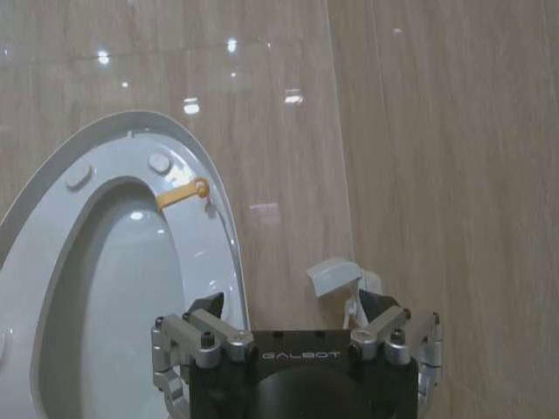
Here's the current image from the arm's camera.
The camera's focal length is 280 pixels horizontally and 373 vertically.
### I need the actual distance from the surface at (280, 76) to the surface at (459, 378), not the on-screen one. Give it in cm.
67.8 cm.

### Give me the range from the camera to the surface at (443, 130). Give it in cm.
40.8 cm.

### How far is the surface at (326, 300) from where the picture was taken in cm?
80.7 cm.

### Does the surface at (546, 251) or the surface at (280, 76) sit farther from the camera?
The surface at (280, 76).

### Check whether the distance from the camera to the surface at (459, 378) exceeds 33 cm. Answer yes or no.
Yes.

